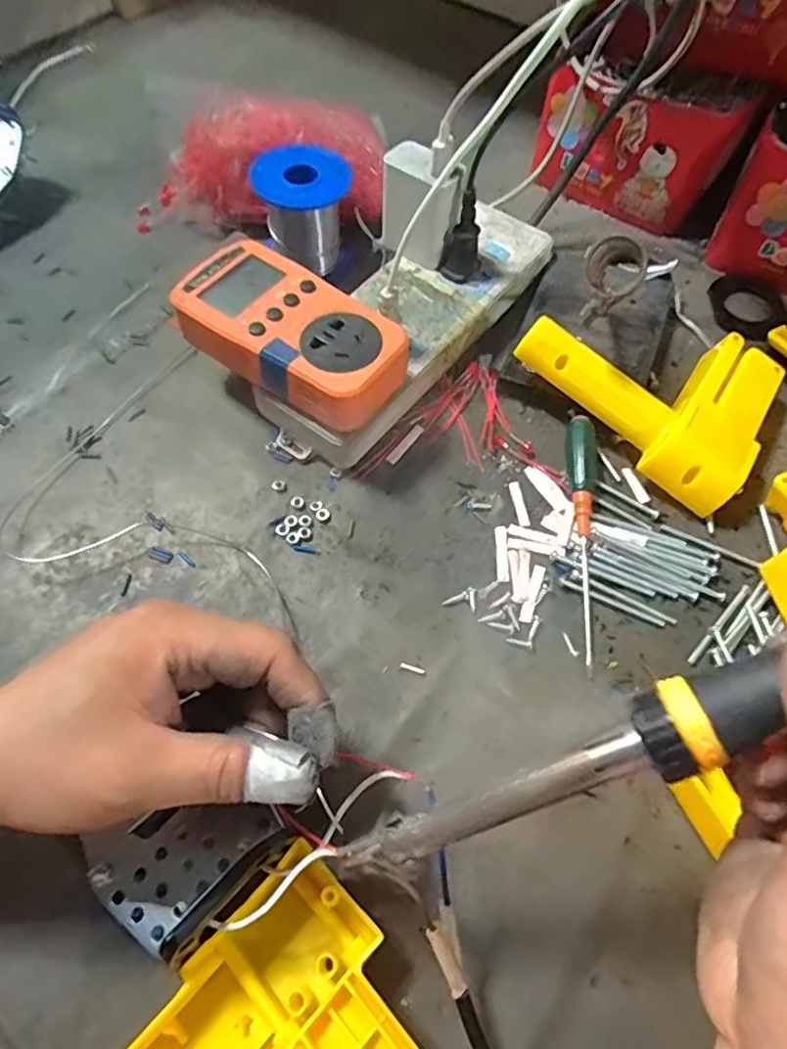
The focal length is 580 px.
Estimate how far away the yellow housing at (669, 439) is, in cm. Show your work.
Opposite edges: (537, 318), (749, 476)
Real size ≈ 16.0 cm
Size in pixels = √((749 - 537)² + (476 - 318)²) = 264 px
Depth = focal length · real size / size in pixels = 580 · 16.0 / 264 = 35.2 cm
